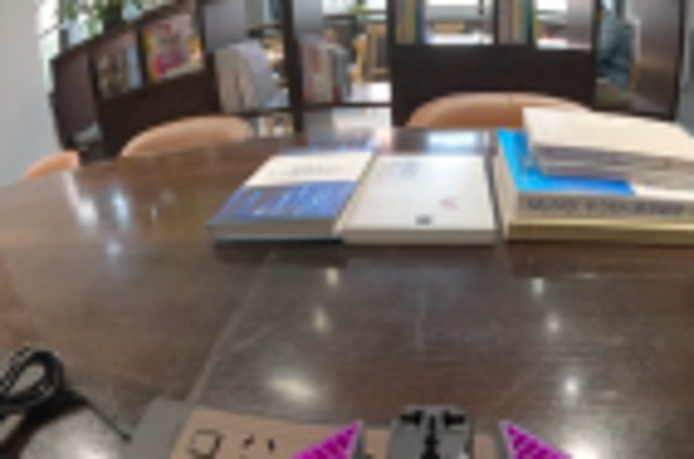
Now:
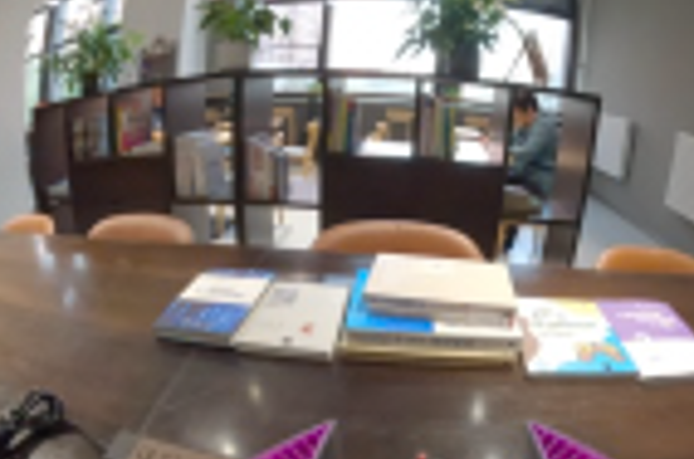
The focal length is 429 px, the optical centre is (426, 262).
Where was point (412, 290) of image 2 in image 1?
[597, 141]
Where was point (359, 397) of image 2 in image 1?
[559, 293]
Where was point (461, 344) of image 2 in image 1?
[669, 211]
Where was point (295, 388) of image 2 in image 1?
[455, 287]
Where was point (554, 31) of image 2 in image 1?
out of view
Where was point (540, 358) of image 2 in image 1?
out of view
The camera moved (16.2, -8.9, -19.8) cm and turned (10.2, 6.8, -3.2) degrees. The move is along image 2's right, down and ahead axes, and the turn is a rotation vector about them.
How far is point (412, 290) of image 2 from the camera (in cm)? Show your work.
Same point in image 1: (597, 141)
Lens distortion: too large to triangulate
Depth ~ 67.7 cm
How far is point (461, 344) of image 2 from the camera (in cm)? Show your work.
Same point in image 1: (669, 211)
Lens distortion: too large to triangulate
Depth ~ 64.5 cm
